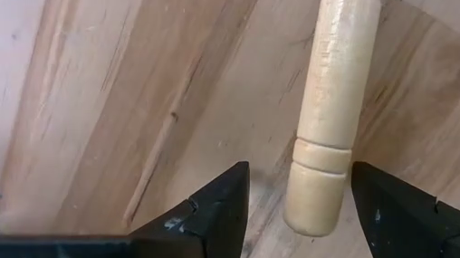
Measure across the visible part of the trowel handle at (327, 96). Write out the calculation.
True size: about 1.7 cm
Edges: (304, 92), (361, 102)
Size in the image = sqrt((361 - 304)^2 + (102 - 92)^2) = 58 px
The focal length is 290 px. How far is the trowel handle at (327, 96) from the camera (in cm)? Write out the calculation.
Depth = focal length * true size / size in the image = 290 * 1.7 / 58 = 8.5 cm
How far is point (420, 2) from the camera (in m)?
0.097
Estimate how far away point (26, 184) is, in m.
0.121
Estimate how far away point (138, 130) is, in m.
0.113
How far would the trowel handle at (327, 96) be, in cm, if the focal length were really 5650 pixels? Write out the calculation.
Depth = focal length * true size / size in the image = 5650 * 1.7 / 58 = 165.6 cm
